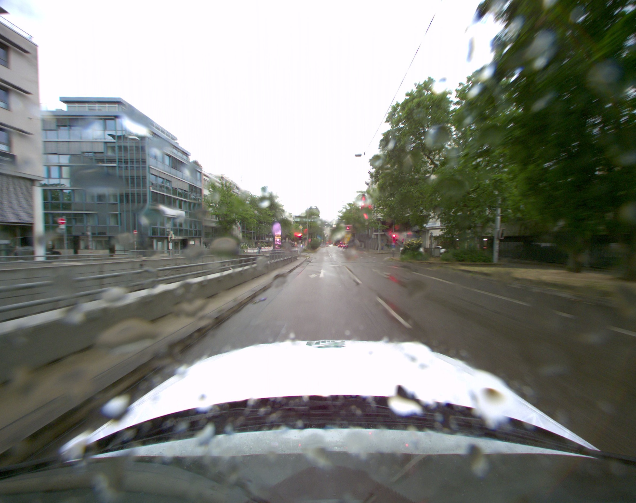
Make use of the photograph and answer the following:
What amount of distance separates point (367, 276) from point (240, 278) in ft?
22.5

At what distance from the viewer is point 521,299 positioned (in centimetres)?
702

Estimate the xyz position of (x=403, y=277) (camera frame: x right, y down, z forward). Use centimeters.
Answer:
(421, 142, 1241)

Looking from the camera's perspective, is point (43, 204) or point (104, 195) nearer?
point (43, 204)

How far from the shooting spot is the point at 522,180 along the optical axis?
10436mm

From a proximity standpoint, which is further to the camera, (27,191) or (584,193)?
(27,191)

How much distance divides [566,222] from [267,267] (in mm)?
13681

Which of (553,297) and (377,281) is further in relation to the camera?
(377,281)

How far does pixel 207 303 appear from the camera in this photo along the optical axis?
19.4ft

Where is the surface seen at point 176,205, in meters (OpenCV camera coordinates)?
(-23.28, -6.91, 37.88)

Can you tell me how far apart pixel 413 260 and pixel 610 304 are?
16952 mm

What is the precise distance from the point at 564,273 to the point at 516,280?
147 inches

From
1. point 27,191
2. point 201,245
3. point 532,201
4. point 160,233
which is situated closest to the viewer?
point 532,201

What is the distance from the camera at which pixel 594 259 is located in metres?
18.4

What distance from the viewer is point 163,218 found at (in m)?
34.8

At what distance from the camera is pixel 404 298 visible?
7.23 m

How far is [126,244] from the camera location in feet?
114

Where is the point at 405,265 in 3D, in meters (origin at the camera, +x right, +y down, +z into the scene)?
(7.06, 1.26, 20.16)

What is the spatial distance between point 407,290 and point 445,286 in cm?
192

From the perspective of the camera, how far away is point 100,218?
34300mm

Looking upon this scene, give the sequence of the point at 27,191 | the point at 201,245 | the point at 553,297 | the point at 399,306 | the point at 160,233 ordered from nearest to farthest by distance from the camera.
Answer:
the point at 399,306 < the point at 553,297 < the point at 27,191 < the point at 160,233 < the point at 201,245

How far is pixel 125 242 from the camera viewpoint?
3186 centimetres

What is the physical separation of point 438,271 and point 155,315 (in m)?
14.8
